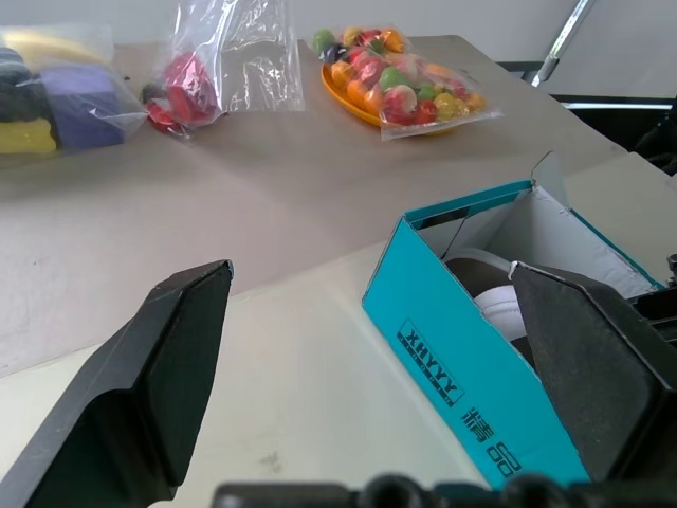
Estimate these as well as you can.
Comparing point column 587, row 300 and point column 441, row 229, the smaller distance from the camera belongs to point column 587, row 300.
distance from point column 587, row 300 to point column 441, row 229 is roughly 204 millimetres
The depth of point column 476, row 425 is 231 millimetres.
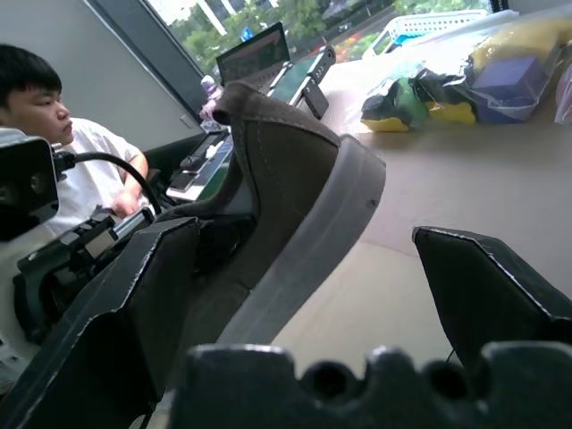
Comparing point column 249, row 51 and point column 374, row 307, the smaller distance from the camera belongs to point column 374, row 307.
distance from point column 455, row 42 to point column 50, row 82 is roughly 923 millimetres
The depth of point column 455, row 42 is 450 millimetres.
